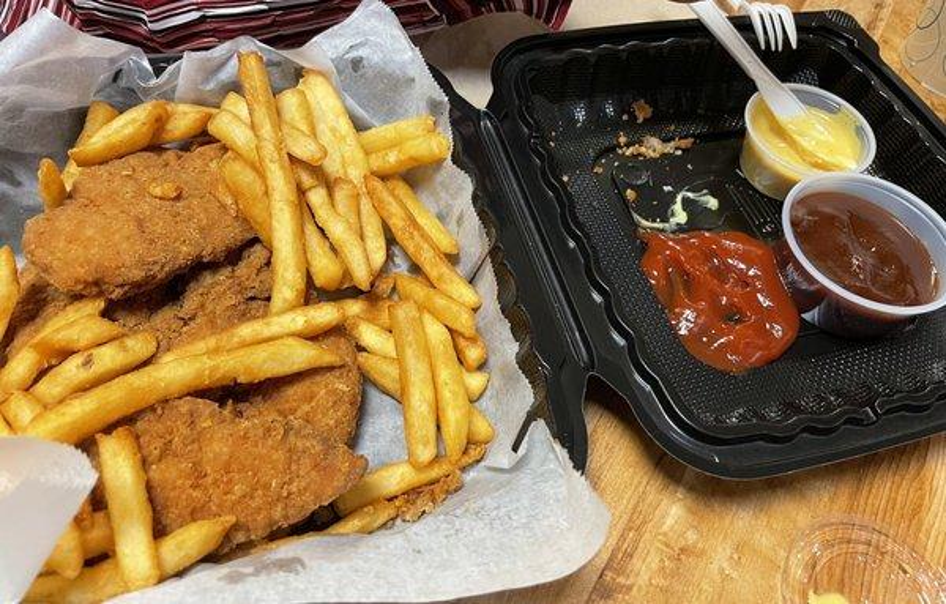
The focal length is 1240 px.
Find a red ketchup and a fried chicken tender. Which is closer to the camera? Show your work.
Red ketchup: pixel (722, 297), depth ≈ 53.8 cm
Fried chicken tender: pixel (238, 469), depth ≈ 43.0 cm
Depths: 43.0 < 53.8
Answer: fried chicken tender
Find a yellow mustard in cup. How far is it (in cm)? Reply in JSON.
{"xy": [803, 141], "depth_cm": 58.9}
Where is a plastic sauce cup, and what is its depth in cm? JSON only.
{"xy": [790, 172], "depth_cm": 57.7}
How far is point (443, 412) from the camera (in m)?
0.467
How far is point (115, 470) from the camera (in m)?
0.414
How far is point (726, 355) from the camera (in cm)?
52.6
